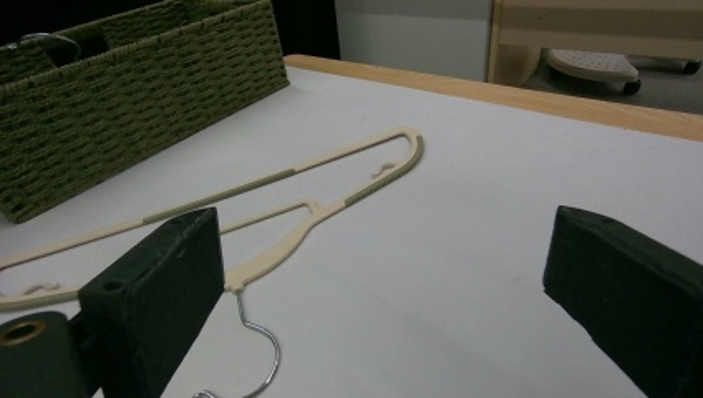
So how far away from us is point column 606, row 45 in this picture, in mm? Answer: 1166 millimetres or so.
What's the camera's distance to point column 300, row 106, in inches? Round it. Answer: That's 19 inches.
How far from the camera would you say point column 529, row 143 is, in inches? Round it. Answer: The camera is 13 inches from point column 529, row 143.
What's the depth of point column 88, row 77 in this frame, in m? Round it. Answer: It's about 0.36 metres away.
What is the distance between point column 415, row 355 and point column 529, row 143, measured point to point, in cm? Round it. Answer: Roughly 24 centimetres in a straight line.
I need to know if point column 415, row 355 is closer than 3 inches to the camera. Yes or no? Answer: No
